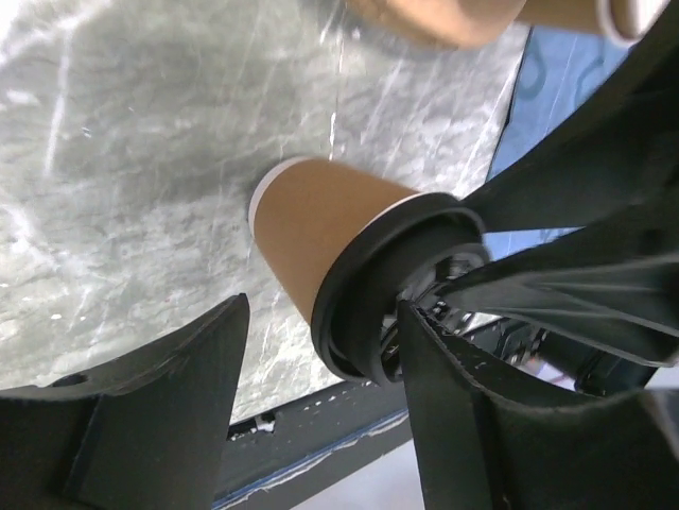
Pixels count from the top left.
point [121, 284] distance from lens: 0.209 meters.
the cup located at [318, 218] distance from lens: 0.171 meters.
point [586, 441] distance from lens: 0.043 meters.
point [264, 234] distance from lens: 0.204 meters.
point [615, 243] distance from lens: 0.114 meters.
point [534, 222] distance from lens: 0.177 meters.
